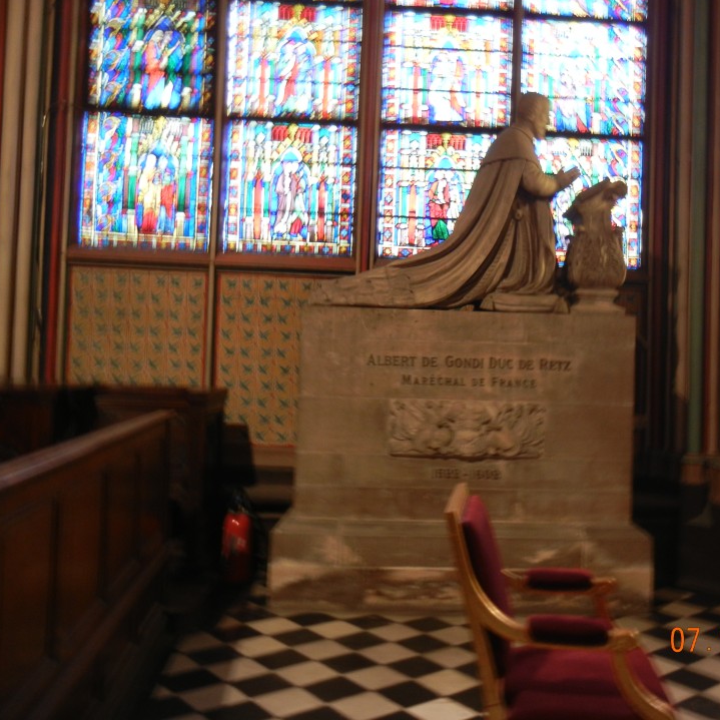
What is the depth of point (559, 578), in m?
3.066
